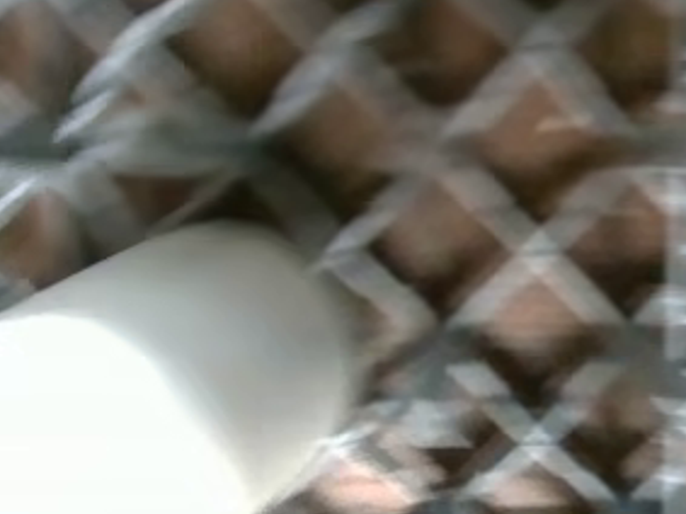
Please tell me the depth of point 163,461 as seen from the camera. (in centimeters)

13.7 centimeters.

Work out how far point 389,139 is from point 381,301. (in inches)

1.8 inches.

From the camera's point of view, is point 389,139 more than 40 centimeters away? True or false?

False.

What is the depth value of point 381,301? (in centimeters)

22.9 centimeters.

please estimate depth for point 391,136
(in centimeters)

22.6 centimeters.

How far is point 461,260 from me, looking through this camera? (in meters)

0.230 meters.

